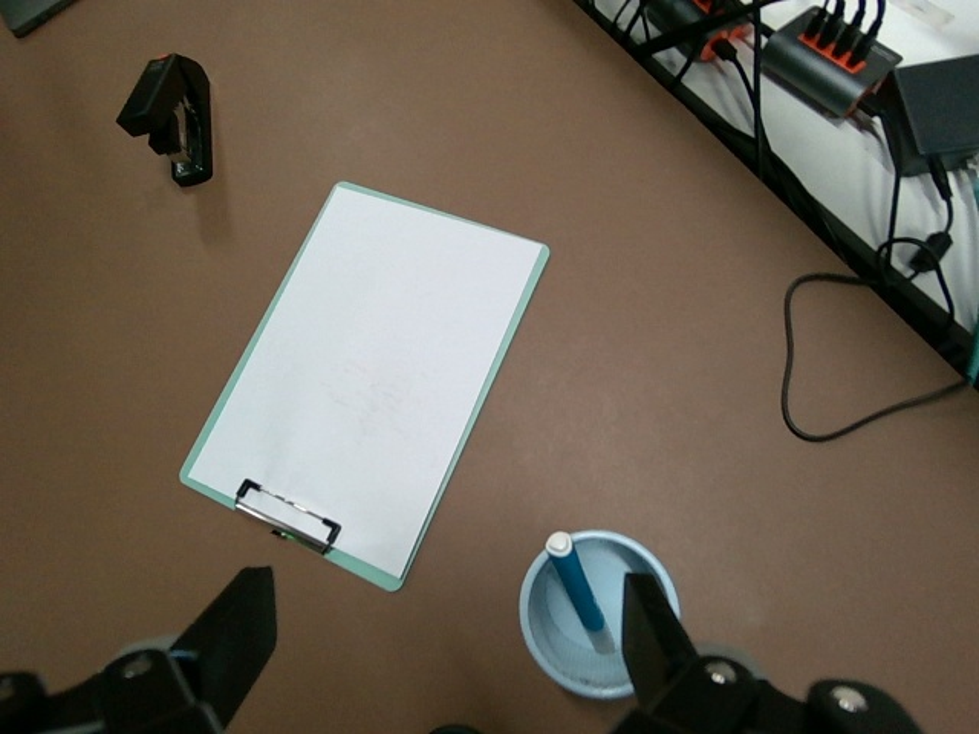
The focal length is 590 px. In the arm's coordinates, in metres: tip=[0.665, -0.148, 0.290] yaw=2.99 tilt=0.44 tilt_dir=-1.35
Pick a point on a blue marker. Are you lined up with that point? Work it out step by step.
Blue marker: pixel (583, 589)
Going straight down, the gripper lands at: (529, 564)
Offset right in the picture ≈ 0.030 m
Offset up in the picture ≈ -0.015 m
Picture right, in the arm's axes = (cos(yaw), sin(yaw)) = (cos(2.99), sin(2.99)) = (-0.989, 0.151)
Picture up, in the arm's axes = (-sin(yaw), cos(yaw)) = (-0.151, -0.989)
Move = offset right × picture right + offset up × picture up = 0.030 × (-0.989, 0.151) + (-0.015) × (-0.151, -0.989) = (-0.027, 0.019) m
Target = tip + move = (0.665, -0.148) + (-0.027, 0.019) = (0.638, -0.129) m
Distance to move = √((-0.027)² + 0.019²) = 0.033 m
Lined up (within 0.02 m)? 0.033 ≥ 0.02, so no
